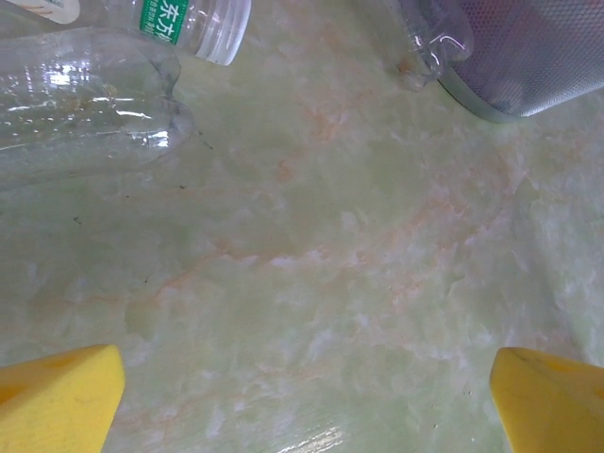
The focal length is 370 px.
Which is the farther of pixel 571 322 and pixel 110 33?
pixel 571 322

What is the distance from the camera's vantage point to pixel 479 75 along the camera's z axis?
306 millimetres

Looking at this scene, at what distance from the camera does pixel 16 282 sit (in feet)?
0.523

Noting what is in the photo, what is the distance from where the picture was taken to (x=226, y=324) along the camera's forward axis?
0.200m

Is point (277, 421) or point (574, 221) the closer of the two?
point (277, 421)

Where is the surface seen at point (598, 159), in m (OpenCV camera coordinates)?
(0.378, -0.084, 0.467)

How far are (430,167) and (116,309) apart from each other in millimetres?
251

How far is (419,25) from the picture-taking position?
29.2 centimetres

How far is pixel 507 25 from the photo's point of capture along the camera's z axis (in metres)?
0.263

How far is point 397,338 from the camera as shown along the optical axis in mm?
255

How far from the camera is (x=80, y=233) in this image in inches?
6.90

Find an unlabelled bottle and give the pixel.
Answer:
[86, 103]

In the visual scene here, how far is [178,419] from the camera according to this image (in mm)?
179

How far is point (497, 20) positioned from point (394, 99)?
88mm

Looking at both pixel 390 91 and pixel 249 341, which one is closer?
pixel 249 341

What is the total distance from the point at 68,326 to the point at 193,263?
6.3cm

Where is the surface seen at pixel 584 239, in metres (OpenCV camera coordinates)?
(0.315, 0.014, 0.409)

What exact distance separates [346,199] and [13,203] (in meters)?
0.185
